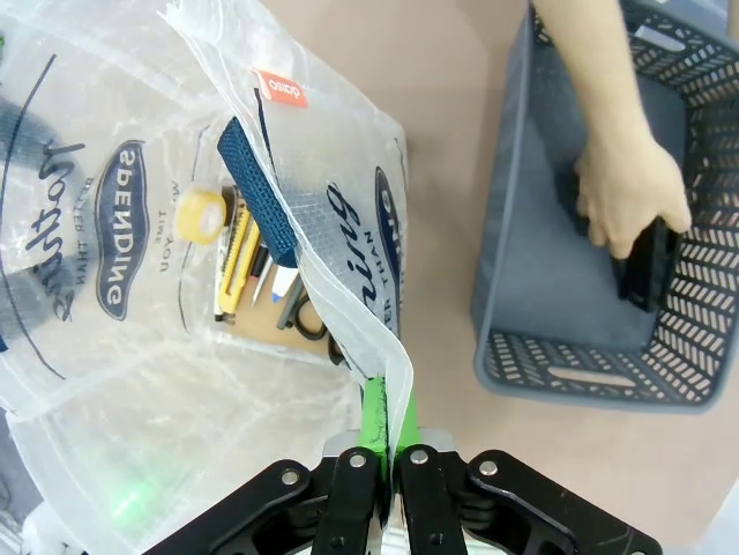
What depth would a depth sensor at the camera report for the yellow tape roll at x=199, y=213?
The yellow tape roll at x=199, y=213 sits 0.339m from the camera.
What depth would a depth sensor at the camera report for pixel x=534, y=211?
Pixel x=534, y=211 sits 0.352m from the camera.
What depth would a depth sensor at the camera report for pixel x=594, y=257?
Pixel x=594, y=257 sits 0.350m from the camera.
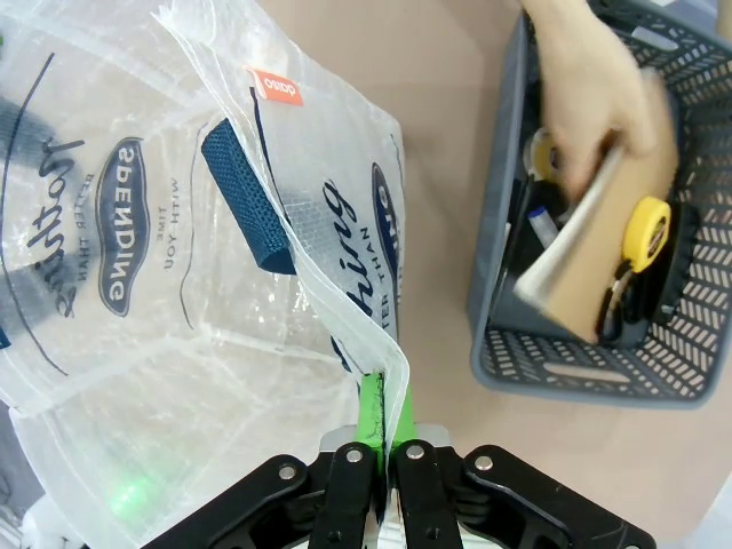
What depth would a depth sensor at the camera report for the flat tan package at x=606, y=240?
The flat tan package at x=606, y=240 sits 0.264m from the camera.
What depth would a depth sensor at the camera report for pixel x=567, y=37?
Pixel x=567, y=37 sits 0.200m from the camera.
What depth would a depth sensor at the camera report for pixel x=699, y=423?
Pixel x=699, y=423 sits 0.365m from the camera.
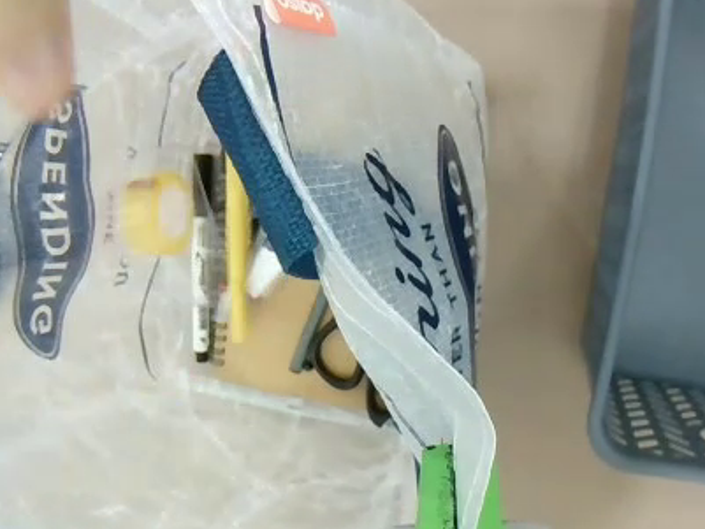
What depth would a depth sensor at the camera report for pixel x=203, y=268?
Pixel x=203, y=268 sits 0.400m from the camera.
What depth would a depth sensor at the camera report for pixel x=593, y=236?
Pixel x=593, y=236 sits 0.366m from the camera.
What depth would a depth sensor at the camera report for pixel x=688, y=341?
Pixel x=688, y=341 sits 0.338m from the camera.
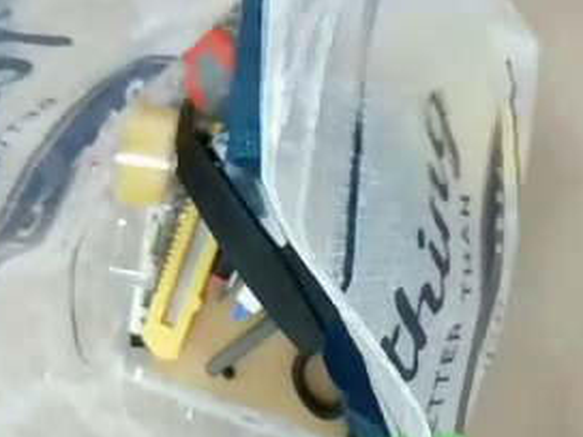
What depth would a depth sensor at the camera report for the yellow pack at x=181, y=296?
The yellow pack at x=181, y=296 sits 0.392m from the camera.
What depth would a depth sensor at the camera report for pixel x=221, y=356?
Pixel x=221, y=356 sits 0.394m from the camera.
What depth would a depth sensor at the camera report for pixel x=187, y=311?
Pixel x=187, y=311 sits 0.390m from the camera.
